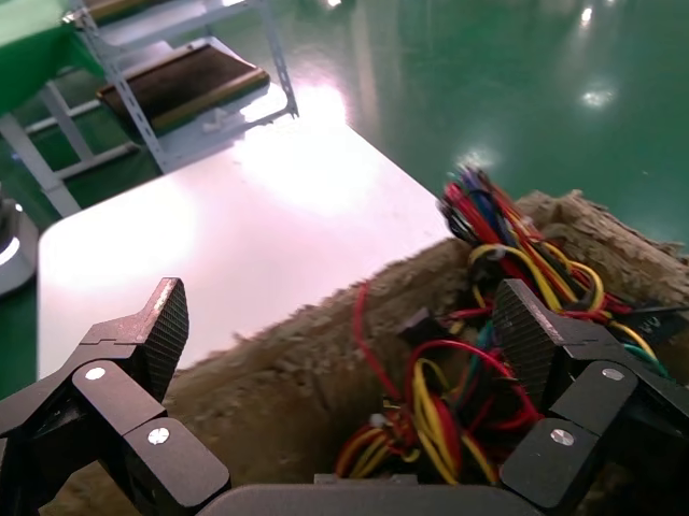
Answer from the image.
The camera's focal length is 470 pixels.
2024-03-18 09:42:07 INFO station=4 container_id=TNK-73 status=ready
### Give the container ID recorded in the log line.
The container ID is TNK-73.

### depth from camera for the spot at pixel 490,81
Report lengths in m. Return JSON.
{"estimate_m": 2.21}

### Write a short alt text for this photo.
A black two-fingered gripper is poised over a rough-edged brown container of colourful wires beside a white tabletop.

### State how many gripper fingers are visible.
Two gripper fingers are visible.

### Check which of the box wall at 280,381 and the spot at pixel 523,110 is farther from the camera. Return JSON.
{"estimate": "spot at pixel 523,110"}

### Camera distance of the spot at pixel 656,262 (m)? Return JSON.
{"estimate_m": 0.20}

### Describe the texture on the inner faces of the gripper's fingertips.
The inner faces of the fingertips are covered in fine ridges.

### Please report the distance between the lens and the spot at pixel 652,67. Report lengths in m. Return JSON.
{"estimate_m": 2.02}

